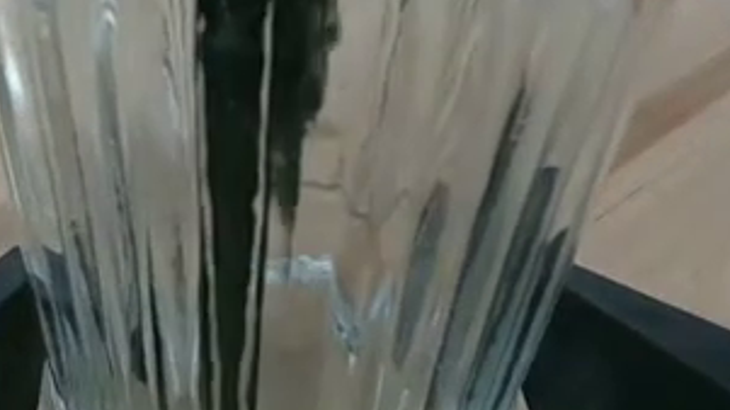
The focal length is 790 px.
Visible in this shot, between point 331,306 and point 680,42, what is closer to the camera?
point 331,306

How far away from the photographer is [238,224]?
66 mm

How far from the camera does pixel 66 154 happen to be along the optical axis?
0.220ft

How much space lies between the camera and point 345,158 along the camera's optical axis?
0.065 meters

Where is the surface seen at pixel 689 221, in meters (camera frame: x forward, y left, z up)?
(0.171, -0.062, -0.003)

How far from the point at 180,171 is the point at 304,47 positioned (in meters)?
0.015

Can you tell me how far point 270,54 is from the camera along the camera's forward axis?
2.32 inches

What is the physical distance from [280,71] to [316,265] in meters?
0.018

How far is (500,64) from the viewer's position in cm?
6.5

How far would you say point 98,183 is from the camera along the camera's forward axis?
67mm

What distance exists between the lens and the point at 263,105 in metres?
0.061

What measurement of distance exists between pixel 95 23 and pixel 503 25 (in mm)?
32

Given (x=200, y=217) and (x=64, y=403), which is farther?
(x=64, y=403)

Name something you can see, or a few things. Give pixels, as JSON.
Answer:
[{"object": "ribbed clear glass vase", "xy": [301, 66]}]

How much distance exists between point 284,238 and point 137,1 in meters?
0.023

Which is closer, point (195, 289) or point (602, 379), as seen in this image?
point (195, 289)

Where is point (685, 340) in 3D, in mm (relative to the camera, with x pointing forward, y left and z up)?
(86, -30, -13)

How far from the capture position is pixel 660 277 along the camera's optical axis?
159mm
